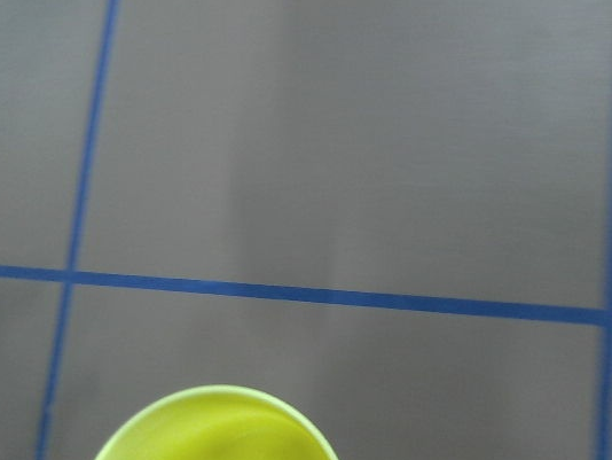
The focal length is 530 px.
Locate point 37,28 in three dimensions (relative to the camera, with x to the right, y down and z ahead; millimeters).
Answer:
(-246, -184, 478)

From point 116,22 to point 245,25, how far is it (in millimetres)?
123

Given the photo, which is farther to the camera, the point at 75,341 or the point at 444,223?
the point at 75,341

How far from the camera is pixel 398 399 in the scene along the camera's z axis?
0.349m

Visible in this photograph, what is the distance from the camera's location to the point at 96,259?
0.425 metres

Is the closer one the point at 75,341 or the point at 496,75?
the point at 496,75

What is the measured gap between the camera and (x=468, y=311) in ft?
1.132

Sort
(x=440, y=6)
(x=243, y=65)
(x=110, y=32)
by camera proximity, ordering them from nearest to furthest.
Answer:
(x=440, y=6)
(x=243, y=65)
(x=110, y=32)

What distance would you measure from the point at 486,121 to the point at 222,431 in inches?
10.54

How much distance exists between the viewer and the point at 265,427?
200mm

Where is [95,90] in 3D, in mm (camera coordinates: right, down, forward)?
(-180, -120, 451)

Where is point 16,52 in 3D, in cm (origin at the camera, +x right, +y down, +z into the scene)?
(-26.6, -16.3, 48.1)

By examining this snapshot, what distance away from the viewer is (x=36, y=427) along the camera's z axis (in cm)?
41.8

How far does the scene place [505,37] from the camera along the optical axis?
364mm

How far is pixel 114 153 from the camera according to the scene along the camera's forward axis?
436mm

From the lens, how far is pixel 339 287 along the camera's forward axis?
1.212 feet

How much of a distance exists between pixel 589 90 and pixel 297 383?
0.905 ft

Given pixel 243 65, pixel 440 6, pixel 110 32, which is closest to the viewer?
pixel 440 6

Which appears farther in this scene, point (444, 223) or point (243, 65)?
point (243, 65)

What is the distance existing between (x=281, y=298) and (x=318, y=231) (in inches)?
2.17

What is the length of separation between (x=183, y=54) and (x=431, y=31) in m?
0.198

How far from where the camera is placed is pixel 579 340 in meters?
0.325

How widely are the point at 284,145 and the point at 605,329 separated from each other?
245 millimetres
